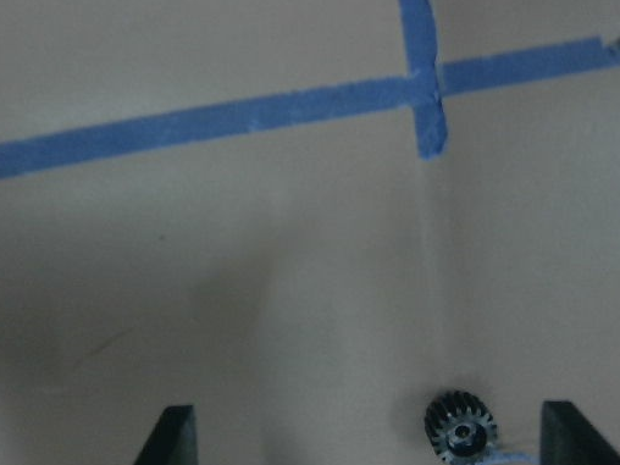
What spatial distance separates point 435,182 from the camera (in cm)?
17.6

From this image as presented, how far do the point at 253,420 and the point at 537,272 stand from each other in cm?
10.6

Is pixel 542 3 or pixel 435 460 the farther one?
pixel 435 460

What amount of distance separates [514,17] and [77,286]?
0.511ft

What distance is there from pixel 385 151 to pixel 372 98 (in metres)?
0.017

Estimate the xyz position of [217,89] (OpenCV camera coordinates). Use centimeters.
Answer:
(-2.7, -4.2, 16.5)

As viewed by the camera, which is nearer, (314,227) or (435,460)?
(314,227)

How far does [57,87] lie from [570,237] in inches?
6.47

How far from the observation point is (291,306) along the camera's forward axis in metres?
0.183

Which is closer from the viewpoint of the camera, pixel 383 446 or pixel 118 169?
pixel 118 169

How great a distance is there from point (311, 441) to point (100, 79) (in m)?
0.134

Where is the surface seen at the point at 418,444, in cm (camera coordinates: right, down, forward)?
(3.7, 7.3, 19.8)

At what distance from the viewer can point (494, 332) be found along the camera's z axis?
0.621 feet

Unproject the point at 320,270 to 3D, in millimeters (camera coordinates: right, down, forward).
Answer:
(3, 12, 181)

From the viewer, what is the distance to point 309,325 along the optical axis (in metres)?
0.185

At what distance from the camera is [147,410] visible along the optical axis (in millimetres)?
188

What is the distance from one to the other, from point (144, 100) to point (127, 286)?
2.26 inches

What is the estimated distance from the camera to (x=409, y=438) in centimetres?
19.7

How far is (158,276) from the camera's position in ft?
0.584

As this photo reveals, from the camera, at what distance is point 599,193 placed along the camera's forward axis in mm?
180

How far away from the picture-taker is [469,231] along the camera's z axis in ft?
0.592
